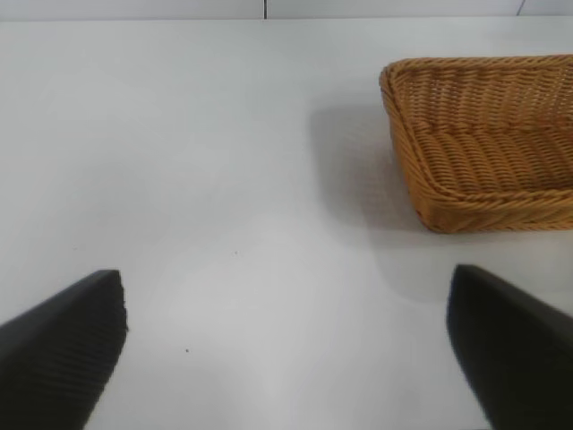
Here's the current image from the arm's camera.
Estimate the distance between the camera and pixel x=232, y=220. Report lengths in cm. Digits only.
44.8
how far away is pixel x=3, y=355 from the camera in this shot
Report lengths in cm. Digits only.
7.7
What's the range from the camera to pixel x=125, y=89, in cm? Digits only.
56.3
Between pixel x=551, y=315 and pixel x=365, y=282, which is at greater depth?
pixel x=365, y=282
Pixel x=161, y=273: less than 20 centimetres from camera?
no
What is the distance between the camera and pixel x=24, y=285, in cm? Digits only.
39.5
I need the actual distance from pixel x=365, y=282 to pixel x=161, y=273, not the on-screen one. Report lengths in cm. Digits only.
18.1
